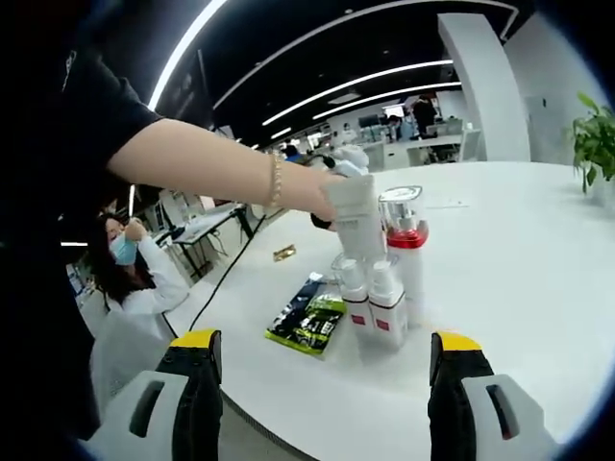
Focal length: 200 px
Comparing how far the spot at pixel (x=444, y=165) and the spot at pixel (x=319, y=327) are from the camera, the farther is the spot at pixel (x=444, y=165).
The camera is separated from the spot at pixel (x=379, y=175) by 104.5 centimeters.
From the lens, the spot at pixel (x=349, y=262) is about 18.6 centimeters away.
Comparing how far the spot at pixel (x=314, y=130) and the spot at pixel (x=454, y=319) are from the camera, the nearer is the spot at pixel (x=454, y=319).
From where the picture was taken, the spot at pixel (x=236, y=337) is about 30.3 centimeters away.
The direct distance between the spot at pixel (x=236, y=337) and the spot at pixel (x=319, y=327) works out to 15.5 centimeters.
